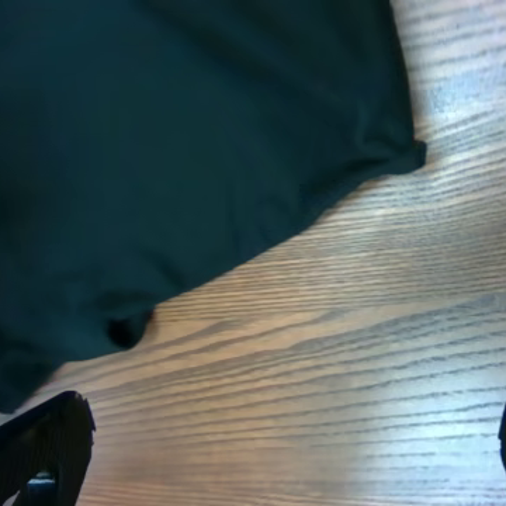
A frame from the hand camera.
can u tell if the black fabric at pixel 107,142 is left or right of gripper Left.
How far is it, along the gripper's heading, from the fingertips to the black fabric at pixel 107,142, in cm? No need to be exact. 23 centimetres.
